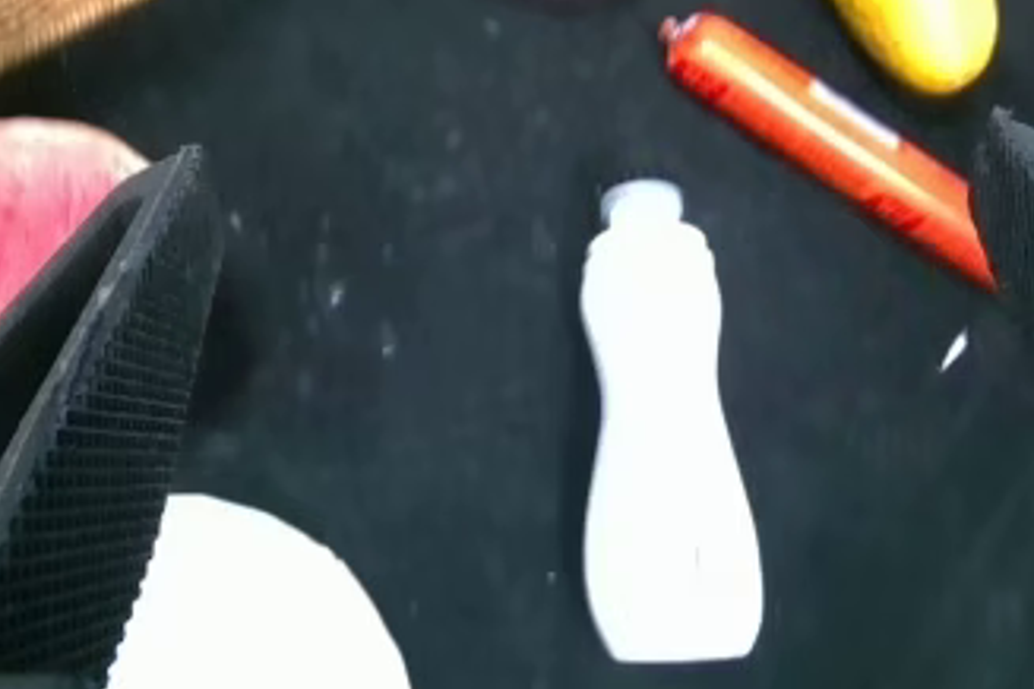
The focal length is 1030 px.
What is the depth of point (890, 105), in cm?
42.4
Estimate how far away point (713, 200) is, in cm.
36.5
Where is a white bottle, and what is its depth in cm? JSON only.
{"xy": [675, 570], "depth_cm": 26.3}
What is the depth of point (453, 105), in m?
0.34
